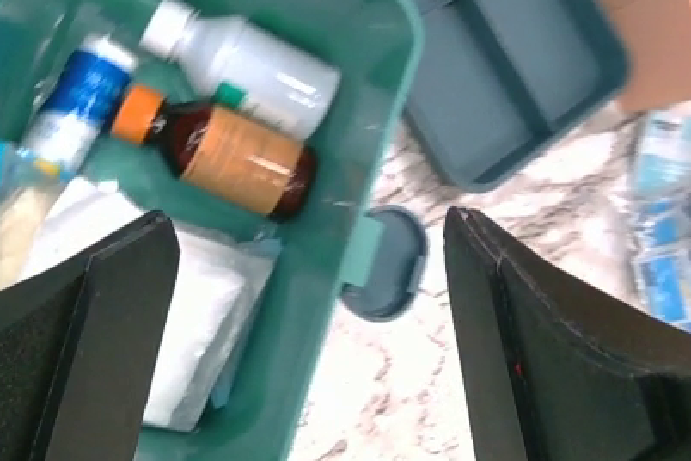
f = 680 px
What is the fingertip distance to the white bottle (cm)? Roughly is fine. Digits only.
20
